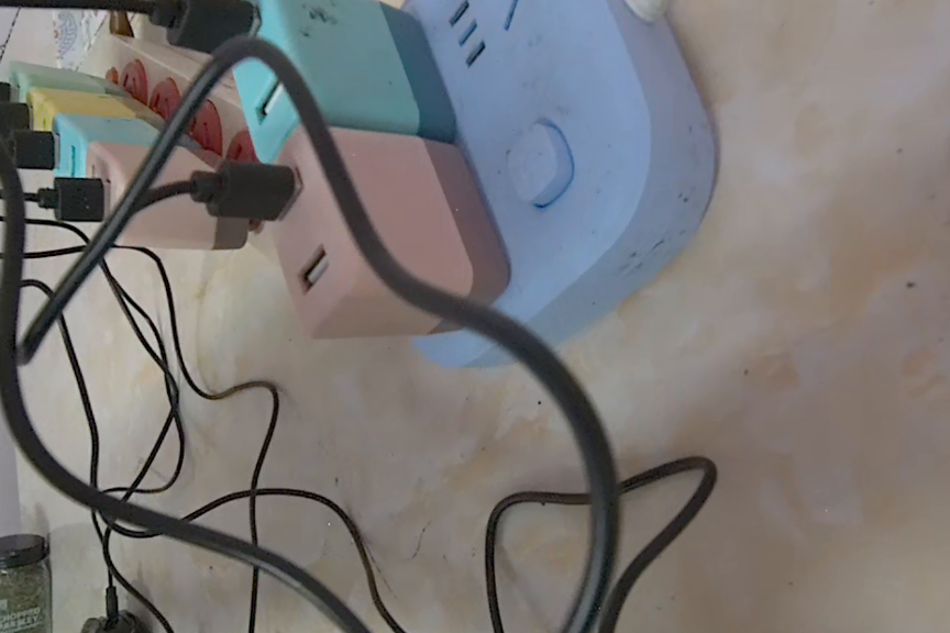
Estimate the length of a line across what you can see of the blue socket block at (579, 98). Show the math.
Real size ≈ 5.9 cm
Edges: (459, 134), (686, 67)
Size in the image = √((686 − 459)² + (134 − 67)²) = 237 px
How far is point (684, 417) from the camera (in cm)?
18.5
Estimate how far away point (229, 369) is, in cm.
36.9
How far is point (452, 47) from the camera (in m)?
0.197
